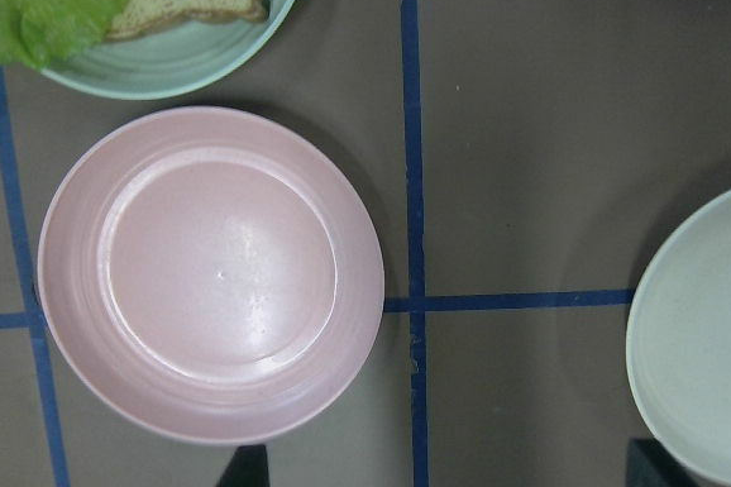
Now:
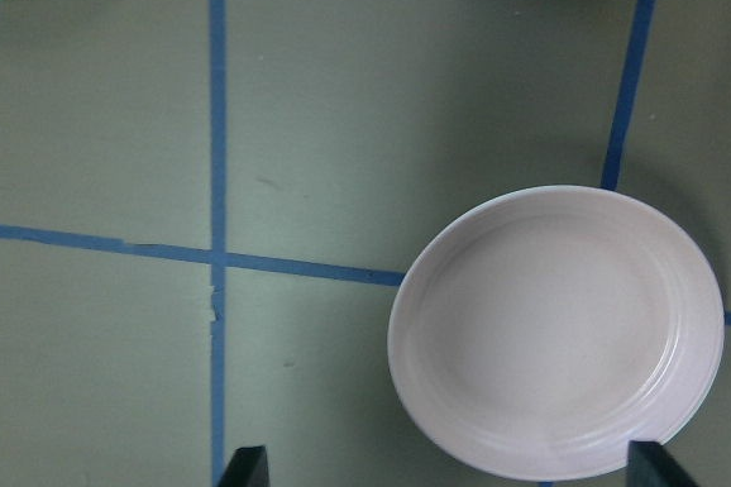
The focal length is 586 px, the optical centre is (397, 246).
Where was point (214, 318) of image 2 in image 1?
[415, 369]
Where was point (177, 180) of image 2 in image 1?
[370, 227]
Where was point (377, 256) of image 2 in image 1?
[585, 277]
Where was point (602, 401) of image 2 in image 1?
out of view
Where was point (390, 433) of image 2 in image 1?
[607, 463]
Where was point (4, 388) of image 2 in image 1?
[181, 484]
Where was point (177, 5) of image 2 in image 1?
[365, 45]
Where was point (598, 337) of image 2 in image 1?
out of view
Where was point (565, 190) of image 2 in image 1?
out of view
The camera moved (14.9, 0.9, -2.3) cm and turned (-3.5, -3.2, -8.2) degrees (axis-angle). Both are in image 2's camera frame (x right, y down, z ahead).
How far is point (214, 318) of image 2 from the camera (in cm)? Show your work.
In image 1: (415, 369)
Lens distortion: small
Corrected for the turn = (415, 369) rotated by (3.5, 3.2, 8.2) degrees = (432, 336)
Disparity in x = 432 - 214 = 218 px
Pixels from centre = 432 - 397 = 35 px
Depth = (focal length × move right - pixels from centre × move ahead) / disparity = (586 × 14.9 - 35 × (-2.3)) / 218 = (8731.4 - (-80.5)) / 218 = 8811.9 / 218 = 40.4 cm
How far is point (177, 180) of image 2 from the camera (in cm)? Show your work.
In image 1: (370, 227)
Lens distortion: small
Corrected for the turn = (370, 227) rotated by (3.5, 3.2, 8.2) degrees = (408, 190)
Disparity in x = 408 - 177 = 231 px
Pixels from centre = 408 - 397 = 11 px
Depth = (focal length × move right - pixels from centre × move ahead) / disparity = (586 × 14.9 - 11 × (-2.3)) / 231 = (8731.4 - (-25.3)) / 231 = 8756.7 / 231 = 37.9 cm
